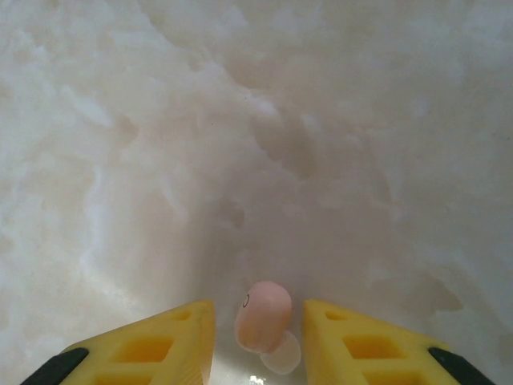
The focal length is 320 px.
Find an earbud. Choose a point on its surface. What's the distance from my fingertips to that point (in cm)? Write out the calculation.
Where the fingertips would meet: at (258, 315), depth ≈ 9.3 cm
Earbud: at (262, 320), depth ≈ 9.1 cm
Forward = object depth - fingertip depth = 9.1 - 9.3 = -0.2 cm
Right of the fingertips ≈ 0.1 cm
Down from the fingertips ≈ 0.1 cm
Total distance = √(forward² + right² + down²) = √((-0.2)² + 0.1² + 0.1²) = 0.2 cm
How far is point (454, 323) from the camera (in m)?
0.089
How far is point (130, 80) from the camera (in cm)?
12.4
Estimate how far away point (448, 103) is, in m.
0.093
